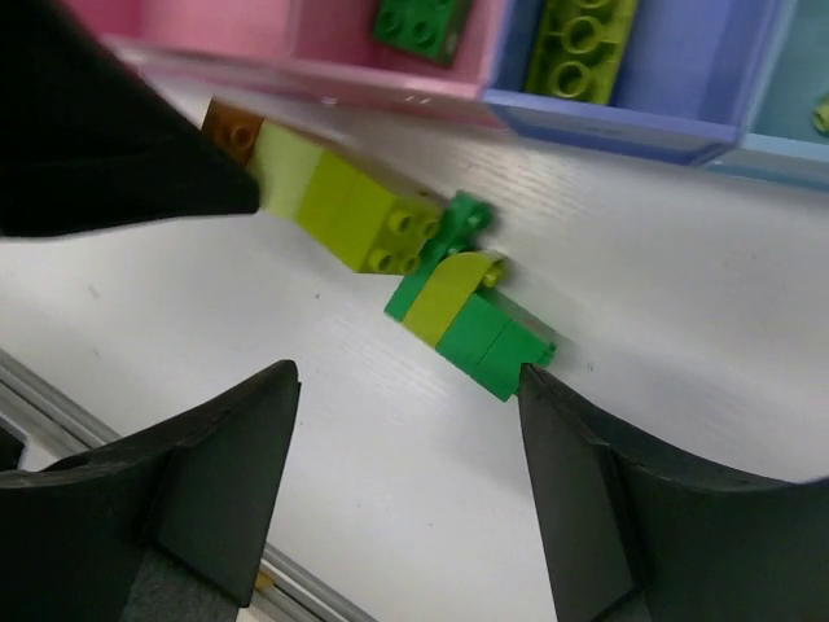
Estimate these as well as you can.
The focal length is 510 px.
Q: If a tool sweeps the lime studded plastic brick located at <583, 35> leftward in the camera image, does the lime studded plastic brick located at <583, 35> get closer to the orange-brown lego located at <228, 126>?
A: yes
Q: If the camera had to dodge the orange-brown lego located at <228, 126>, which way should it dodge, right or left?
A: right
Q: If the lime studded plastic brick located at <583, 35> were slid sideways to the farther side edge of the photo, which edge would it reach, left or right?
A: left
